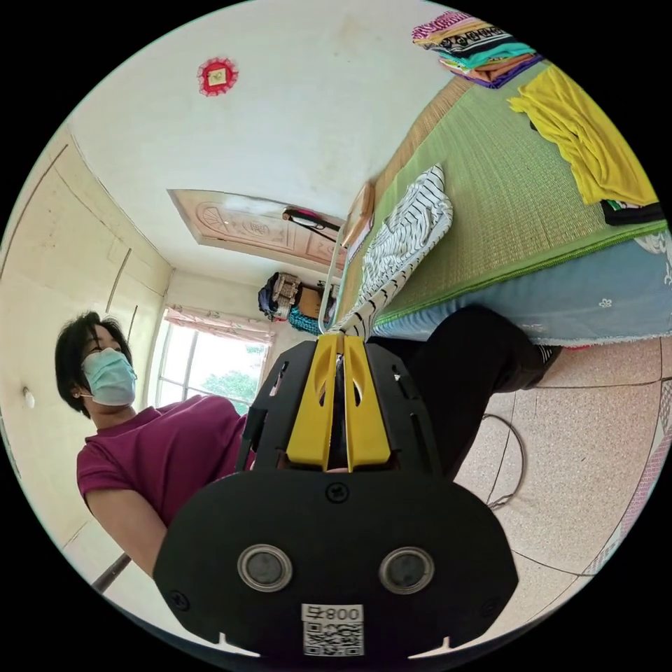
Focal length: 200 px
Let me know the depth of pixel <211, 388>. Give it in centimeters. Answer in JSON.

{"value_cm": 341.0}

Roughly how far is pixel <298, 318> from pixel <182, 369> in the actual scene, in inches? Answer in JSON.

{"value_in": 108.6}

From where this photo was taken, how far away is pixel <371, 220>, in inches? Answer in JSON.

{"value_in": 42.6}

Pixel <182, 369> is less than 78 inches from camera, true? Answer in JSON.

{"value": false}

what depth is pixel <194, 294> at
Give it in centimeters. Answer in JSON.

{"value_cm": 323.2}

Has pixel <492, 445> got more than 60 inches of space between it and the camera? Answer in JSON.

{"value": false}

